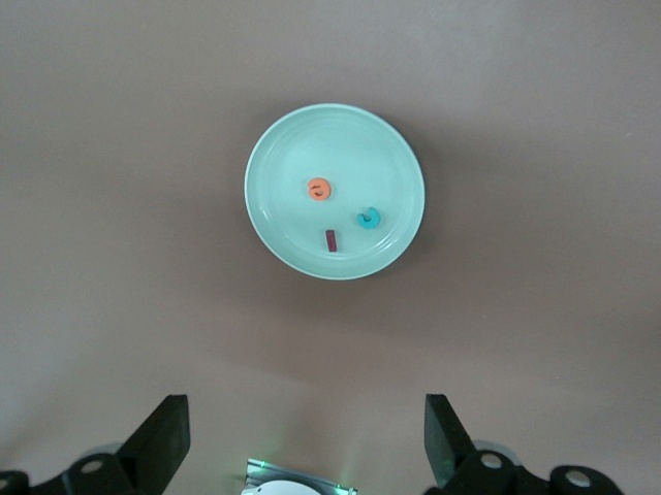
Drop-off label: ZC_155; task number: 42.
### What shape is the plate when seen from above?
Round

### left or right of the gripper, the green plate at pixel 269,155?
Left

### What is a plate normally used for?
A plate is normally used for holding or serving food.

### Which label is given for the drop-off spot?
The drop-off label is ZC_155.

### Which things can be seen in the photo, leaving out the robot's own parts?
There is a plate holding a small orange piece, a small blue curved piece and a small dark red piece.

